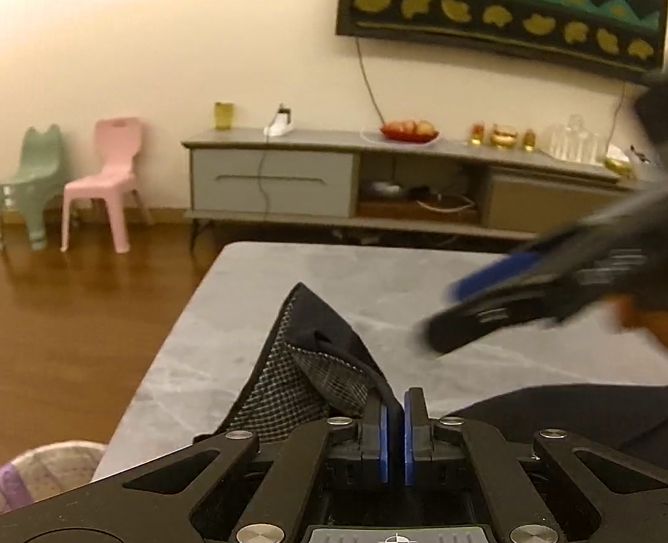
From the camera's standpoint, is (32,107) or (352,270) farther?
(32,107)

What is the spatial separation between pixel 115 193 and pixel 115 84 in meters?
0.567

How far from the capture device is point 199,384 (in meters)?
0.392

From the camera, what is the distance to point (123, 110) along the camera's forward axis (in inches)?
78.45

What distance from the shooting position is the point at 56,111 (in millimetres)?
1998

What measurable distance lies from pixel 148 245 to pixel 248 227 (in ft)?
1.526

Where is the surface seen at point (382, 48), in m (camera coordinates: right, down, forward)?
(0.176, -0.942, 1.806)

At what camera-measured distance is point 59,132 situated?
2019 mm

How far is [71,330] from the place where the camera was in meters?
1.357

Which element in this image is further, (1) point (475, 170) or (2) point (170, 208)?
(2) point (170, 208)

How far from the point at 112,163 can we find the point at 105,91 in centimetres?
36.1

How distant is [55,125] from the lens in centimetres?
201.6

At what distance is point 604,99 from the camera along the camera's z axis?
179.3 centimetres

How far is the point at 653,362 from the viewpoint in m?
0.418

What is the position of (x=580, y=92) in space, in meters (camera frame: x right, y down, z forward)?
(1.087, -0.836, 1.795)

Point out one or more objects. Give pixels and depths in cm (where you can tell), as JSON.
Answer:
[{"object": "grey TV cabinet", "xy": [392, 178], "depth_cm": 194.2}, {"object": "green chair", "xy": [28, 178], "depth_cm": 191.2}, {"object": "pink chair", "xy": [106, 184], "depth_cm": 185.5}, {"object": "grey marble table", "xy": [267, 277], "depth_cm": 59.0}, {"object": "woven basket", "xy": [38, 476], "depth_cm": 50.1}, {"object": "dark garment", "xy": [324, 364]}]

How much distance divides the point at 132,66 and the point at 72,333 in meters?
1.281

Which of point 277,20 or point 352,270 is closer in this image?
point 352,270
